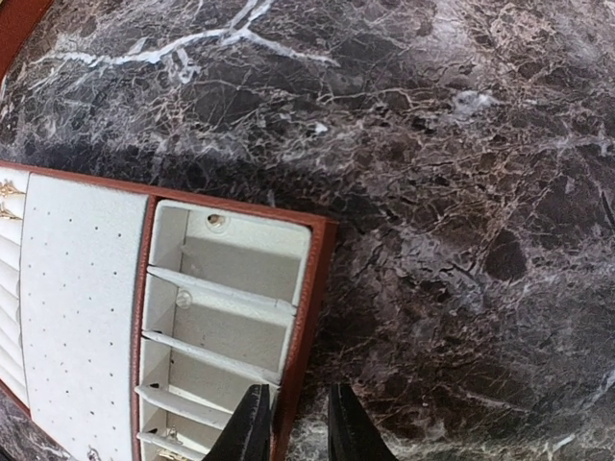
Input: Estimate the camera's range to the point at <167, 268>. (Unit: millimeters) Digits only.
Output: 114
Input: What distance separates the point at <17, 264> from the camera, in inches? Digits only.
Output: 5.1
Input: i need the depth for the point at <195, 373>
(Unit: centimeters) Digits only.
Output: 12.4
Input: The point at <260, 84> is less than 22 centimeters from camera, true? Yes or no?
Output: Yes.
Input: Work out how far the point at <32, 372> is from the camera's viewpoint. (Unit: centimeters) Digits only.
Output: 13.0
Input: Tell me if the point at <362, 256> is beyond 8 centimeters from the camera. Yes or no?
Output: Yes.
